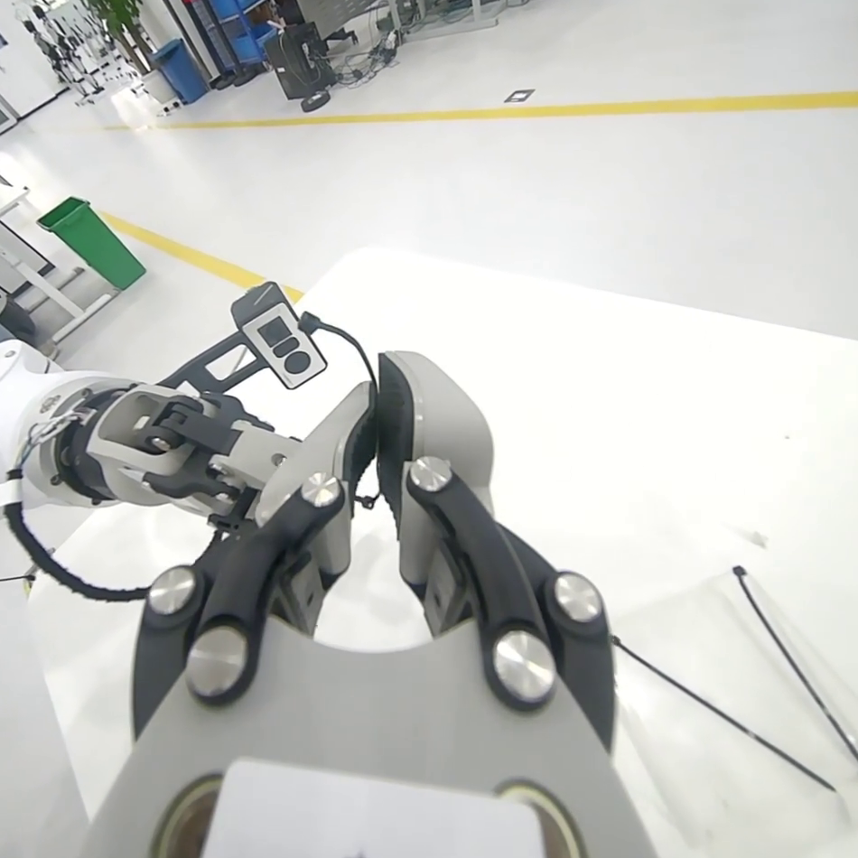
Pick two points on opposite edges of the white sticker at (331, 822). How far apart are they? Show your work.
Physical size ≈ 3.5 cm
Endpoints: (212, 822), (537, 822)
Apparent size = 537 − 212 = 325 px
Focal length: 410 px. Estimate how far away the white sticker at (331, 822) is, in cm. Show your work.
Distance from the camera = focal length × physical size ÷ apparent size = 410 × 3.5 ÷ 325 = 4.4 cm
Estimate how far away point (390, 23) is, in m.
3.487
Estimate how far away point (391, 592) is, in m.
0.300
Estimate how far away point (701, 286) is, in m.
1.141
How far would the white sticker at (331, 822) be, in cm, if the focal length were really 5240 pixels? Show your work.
Distance from the camera = focal length × physical size ÷ apparent size = 5240 × 3.5 ÷ 325 = 56.4 cm
